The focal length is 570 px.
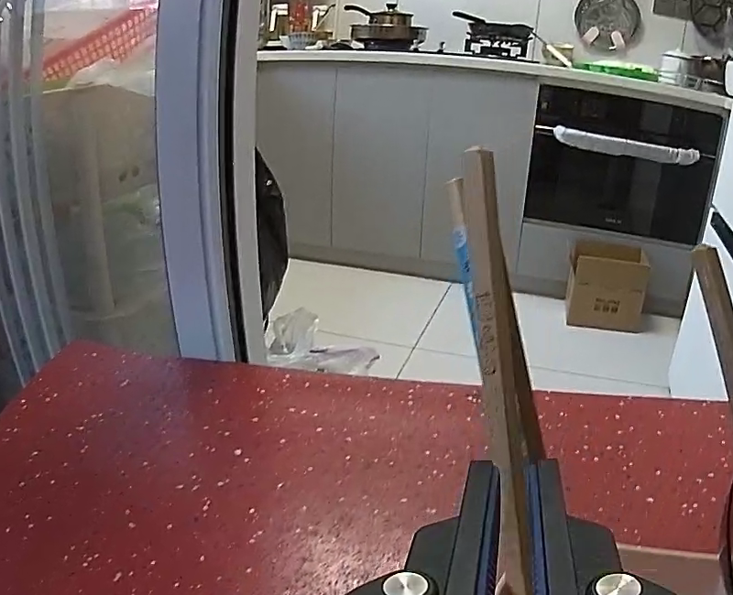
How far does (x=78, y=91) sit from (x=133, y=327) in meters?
0.301

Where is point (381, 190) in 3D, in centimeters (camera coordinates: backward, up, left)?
(-193.8, 36.6, -4.4)

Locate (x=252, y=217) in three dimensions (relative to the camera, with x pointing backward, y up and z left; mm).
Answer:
(-518, 74, 108)

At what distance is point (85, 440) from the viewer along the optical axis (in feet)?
1.257

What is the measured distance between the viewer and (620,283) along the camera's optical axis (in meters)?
1.573

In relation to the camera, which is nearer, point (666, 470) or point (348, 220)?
point (666, 470)

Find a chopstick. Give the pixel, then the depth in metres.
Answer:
(497, 329), 0.128 metres

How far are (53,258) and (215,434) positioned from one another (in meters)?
0.403

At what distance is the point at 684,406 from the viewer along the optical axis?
405 mm

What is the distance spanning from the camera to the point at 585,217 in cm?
170.3

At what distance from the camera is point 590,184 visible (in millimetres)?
1657

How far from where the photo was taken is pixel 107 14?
48.4 centimetres

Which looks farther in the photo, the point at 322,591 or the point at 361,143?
the point at 361,143

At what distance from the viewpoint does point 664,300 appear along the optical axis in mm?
1700

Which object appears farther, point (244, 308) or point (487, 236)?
point (244, 308)

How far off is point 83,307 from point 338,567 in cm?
53.9

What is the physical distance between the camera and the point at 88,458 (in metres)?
0.365

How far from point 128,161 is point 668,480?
641mm
